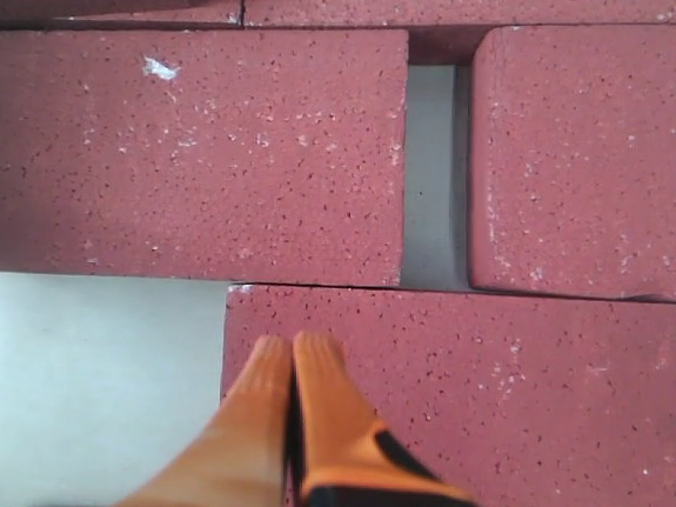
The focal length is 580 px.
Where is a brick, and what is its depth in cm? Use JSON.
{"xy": [573, 172], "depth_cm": 24.9}
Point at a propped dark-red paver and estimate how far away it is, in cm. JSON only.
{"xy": [533, 400], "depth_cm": 24.1}
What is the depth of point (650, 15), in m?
0.251
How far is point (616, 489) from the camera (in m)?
0.235
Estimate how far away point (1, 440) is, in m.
0.317
